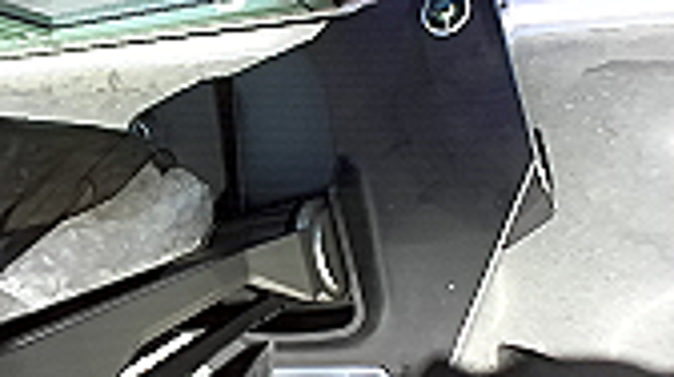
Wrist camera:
[request] Which is closer: point (130, 254), point (318, 230)? Use a full sentence.
[reply] Measured from the camera, the closer of point (130, 254) and point (318, 230) is point (130, 254).
[request] How far does point (298, 234) lie from the point of view of this shot in mm? Use a full sentence.
[reply] From the viewpoint of this photo, point (298, 234) is 396 mm away.
[request] What is the true 3D distance from point (375, 194) to point (298, 234) in mm? Use a full sentence.
[reply] The distance of point (375, 194) from point (298, 234) is about 111 mm.
[request] So is point (134, 230) further from the camera than 100 mm, would you say? Answer yes or no.
[reply] Yes
